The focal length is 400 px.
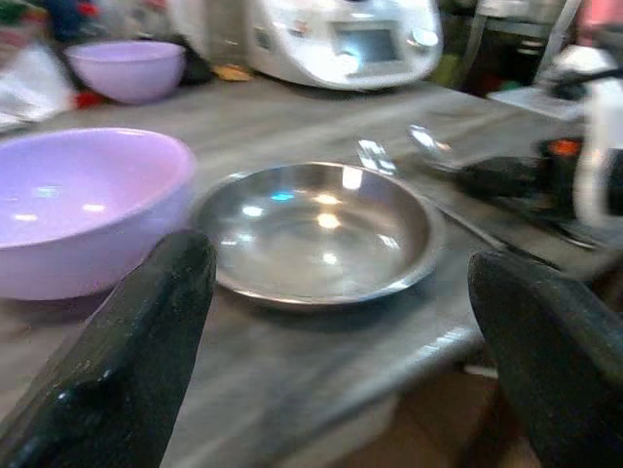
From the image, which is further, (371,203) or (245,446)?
(371,203)

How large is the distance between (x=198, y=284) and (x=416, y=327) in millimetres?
161

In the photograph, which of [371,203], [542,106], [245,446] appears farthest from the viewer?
[542,106]

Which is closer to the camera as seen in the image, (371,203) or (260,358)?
(260,358)

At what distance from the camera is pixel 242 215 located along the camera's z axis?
27.3cm

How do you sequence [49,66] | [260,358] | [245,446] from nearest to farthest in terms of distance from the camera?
[245,446] → [260,358] → [49,66]

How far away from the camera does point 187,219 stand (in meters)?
0.237

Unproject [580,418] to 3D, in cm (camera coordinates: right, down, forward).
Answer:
(4.2, 2.9, 6.2)

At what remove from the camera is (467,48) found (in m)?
0.844

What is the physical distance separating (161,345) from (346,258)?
19.7cm

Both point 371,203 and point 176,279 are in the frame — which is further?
point 371,203

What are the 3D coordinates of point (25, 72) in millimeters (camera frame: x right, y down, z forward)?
(-356, -199, 484)

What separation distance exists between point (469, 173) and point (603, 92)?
10.9cm

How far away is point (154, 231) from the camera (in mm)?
202

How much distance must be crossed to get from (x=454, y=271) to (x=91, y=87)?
50.6 cm

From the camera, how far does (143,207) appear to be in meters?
0.184

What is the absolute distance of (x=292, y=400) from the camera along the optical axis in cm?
18.1

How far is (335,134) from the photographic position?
45.5cm

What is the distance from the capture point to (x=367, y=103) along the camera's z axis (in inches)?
22.14

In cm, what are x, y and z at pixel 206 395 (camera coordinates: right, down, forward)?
(-4.9, 7.4, 18.1)

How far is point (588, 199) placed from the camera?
25.2cm

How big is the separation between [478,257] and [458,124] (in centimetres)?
44.9

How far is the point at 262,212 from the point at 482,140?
30.0 cm
